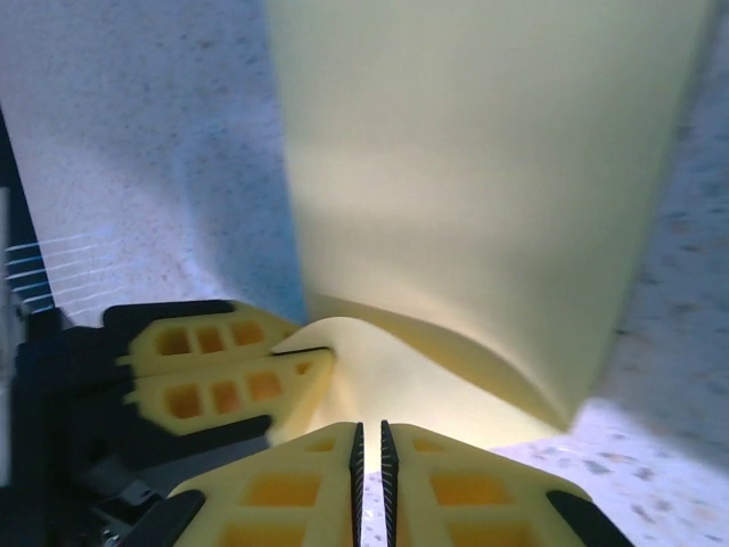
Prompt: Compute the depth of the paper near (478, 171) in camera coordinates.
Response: Approximately 0.102 meters.

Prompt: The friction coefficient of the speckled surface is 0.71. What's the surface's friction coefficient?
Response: 0.71

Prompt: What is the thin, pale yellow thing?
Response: It looks like a sheet of paper with one end being folded over.

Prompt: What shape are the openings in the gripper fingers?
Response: Roughly rectangular, with rounded corners

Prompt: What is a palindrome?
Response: A palindrome is a word or phrase that reads the same forwards and backwards.

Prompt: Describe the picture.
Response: A yellow and black gripper pinches and folds the corner of a pale yellow sheet on a speckled surface, with the jaws of the camera's own gripper at the bottom edge.

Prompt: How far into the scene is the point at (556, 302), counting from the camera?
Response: Approximately 0.097 meters.

